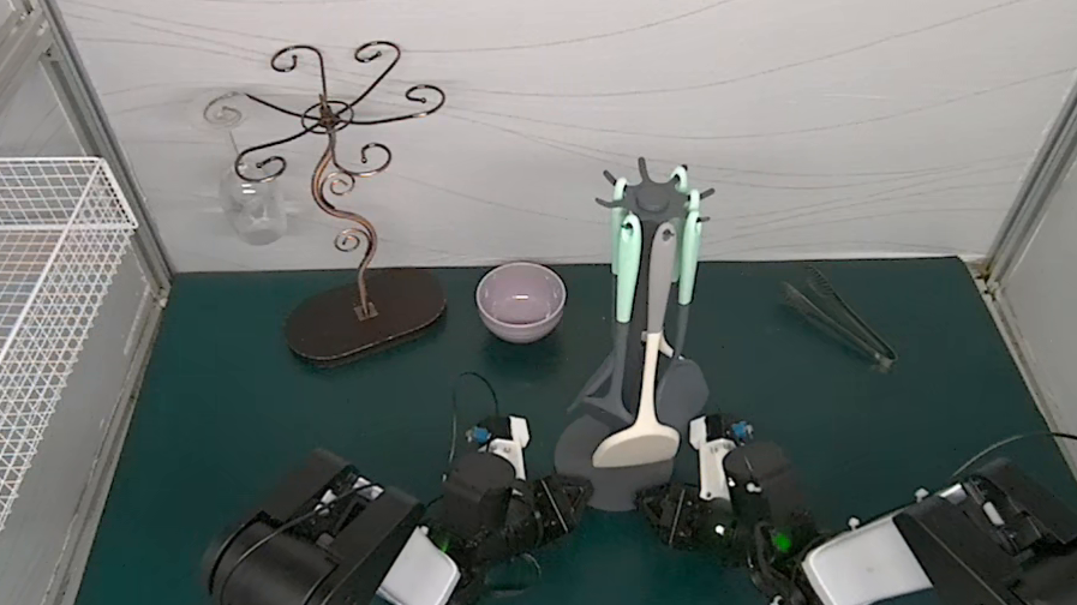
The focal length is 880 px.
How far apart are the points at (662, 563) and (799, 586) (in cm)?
23.4
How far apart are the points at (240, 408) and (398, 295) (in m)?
0.246
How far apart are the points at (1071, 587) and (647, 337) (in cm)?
37.7
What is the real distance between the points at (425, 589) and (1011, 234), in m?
0.945
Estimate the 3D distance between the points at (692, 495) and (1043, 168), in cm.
65.9
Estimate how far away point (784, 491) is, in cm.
78.8
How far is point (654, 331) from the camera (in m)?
0.779
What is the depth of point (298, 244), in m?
1.065
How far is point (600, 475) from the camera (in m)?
1.016
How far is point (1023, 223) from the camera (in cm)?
118.3
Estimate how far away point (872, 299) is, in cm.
119.7
